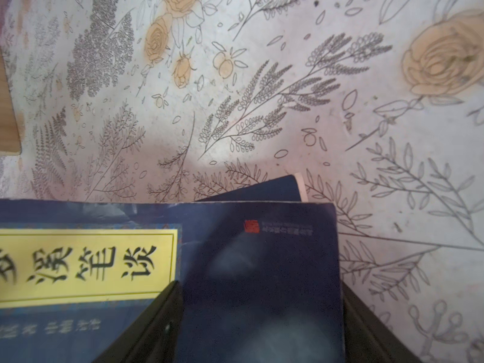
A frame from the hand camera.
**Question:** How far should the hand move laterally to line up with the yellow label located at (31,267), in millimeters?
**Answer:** Should be 98 mm to the left.

